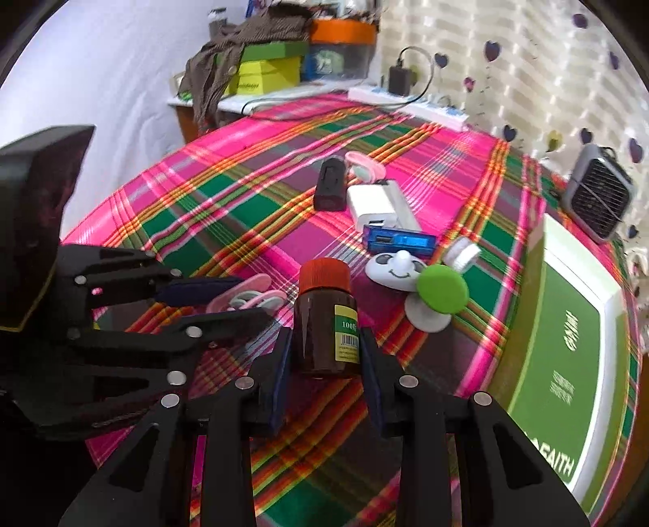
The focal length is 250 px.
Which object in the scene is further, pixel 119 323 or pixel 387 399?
pixel 119 323

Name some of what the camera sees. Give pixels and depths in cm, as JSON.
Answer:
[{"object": "red cap", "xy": [325, 275], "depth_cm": 11.6}]

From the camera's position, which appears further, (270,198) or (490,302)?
(270,198)

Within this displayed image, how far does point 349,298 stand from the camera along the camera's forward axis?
0.114 m

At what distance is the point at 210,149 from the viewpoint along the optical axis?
1.008 ft

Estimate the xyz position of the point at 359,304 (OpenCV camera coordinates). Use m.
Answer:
(0.024, 0.021, 0.162)

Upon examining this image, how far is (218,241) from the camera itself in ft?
0.646

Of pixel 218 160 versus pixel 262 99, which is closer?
pixel 218 160

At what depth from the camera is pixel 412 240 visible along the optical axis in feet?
0.545

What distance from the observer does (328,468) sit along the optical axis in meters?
0.102

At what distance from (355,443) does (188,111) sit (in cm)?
119.5

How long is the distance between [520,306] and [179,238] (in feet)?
0.959

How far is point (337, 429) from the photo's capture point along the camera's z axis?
0.116m

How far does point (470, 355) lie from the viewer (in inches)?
5.39

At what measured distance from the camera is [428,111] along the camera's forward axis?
0.371 m

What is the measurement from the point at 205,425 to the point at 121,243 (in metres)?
0.243

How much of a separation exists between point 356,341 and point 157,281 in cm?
11.6

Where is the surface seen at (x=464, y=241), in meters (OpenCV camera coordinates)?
(0.103, -0.022, 0.160)
